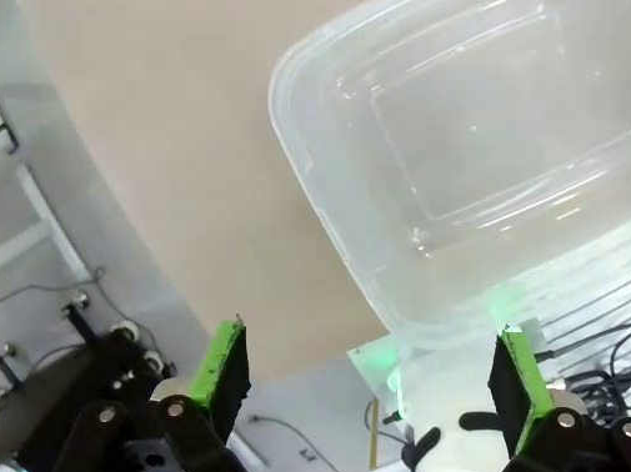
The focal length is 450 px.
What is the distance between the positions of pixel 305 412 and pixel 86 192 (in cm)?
109.5

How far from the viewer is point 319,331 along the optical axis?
41.1cm

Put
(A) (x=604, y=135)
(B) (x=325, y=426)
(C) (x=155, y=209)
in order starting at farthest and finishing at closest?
(B) (x=325, y=426) → (C) (x=155, y=209) → (A) (x=604, y=135)

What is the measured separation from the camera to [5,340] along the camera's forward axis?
1.776m

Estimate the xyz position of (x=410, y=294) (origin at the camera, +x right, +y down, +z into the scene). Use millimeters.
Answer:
(81, 50, 382)

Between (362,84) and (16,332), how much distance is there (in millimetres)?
2061

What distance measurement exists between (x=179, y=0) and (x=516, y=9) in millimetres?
261

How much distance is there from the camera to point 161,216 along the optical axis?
1.282 ft

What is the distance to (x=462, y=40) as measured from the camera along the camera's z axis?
298 millimetres

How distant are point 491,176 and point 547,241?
0.078 metres

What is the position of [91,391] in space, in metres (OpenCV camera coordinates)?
(-0.702, 0.483, 1.242)

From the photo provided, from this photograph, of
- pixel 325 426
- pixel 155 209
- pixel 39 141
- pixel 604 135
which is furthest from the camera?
pixel 325 426

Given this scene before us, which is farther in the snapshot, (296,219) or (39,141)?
(39,141)

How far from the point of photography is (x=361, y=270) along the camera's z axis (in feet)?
1.239

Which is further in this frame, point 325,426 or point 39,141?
point 325,426

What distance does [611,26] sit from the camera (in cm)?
27.0

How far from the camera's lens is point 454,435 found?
0.372m

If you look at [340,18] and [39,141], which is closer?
[340,18]

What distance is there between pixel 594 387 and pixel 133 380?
4.489 feet

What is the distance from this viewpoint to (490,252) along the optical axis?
35.7cm

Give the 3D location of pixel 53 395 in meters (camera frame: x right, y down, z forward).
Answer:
(-0.818, 0.492, 1.183)

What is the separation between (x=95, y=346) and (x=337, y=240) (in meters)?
1.412

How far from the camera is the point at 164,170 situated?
374mm
